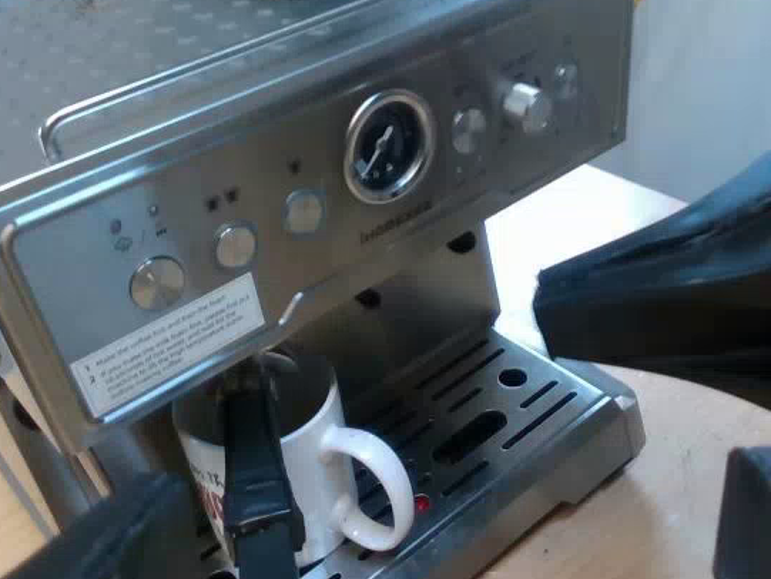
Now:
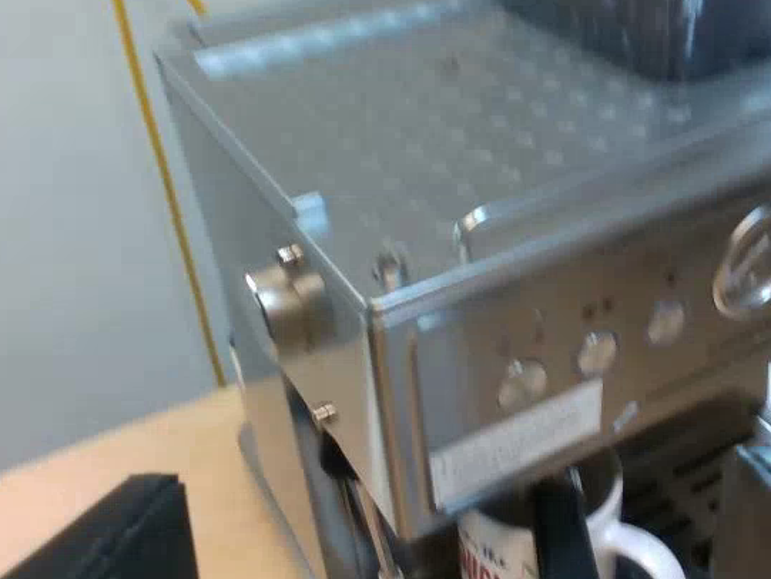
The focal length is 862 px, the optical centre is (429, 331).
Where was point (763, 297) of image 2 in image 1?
[403, 184]
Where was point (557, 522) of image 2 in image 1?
[248, 424]
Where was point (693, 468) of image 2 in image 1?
[434, 381]
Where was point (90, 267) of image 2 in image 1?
out of view
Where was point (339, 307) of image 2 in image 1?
out of view
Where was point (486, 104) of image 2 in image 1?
[111, 29]
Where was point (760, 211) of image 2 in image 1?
[374, 99]
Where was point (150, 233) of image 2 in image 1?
out of view
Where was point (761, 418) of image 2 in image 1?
[495, 328]
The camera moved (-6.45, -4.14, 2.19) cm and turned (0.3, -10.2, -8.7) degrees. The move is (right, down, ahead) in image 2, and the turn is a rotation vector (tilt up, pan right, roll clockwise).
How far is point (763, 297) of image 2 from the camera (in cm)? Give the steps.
Match in image 1: (403, 184)
Lens distortion: small
Without the rotation = (403, 184) rotated by (-0.3, 10.2, 8.7) degrees = (579, 196)
Parallax in x = 579 - 763 = -184 px
Pixels from centre = 579 - 429 = 150 px
Depth = (focal length * move right - pixels from centre * move ahead) / parallax = (862 * (-6.45) - 150 * 2.19) / (-184) = (-5559.9 - 328.5) / (-184) = -5888.4 / (-184) = 32.0 cm
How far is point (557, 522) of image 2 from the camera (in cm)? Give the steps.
Match in image 1: (248, 424)
Lens distortion: small
Without the rotation = (248, 424) rotated by (-0.3, 10.2, 8.7) degrees = (391, 410)
Parallax in x = 391 - 557 = -166 px
Pixels from centre = 391 - 429 = -38 px
Depth = (focal length * move right - pixels from centre * move ahead) / parallax = (862 * (-6.45) - (-38) * 2.19) / (-166) = (-5559.9 - (-83.22)) / (-166) = -5476.68 / (-166) = 33.0 cm
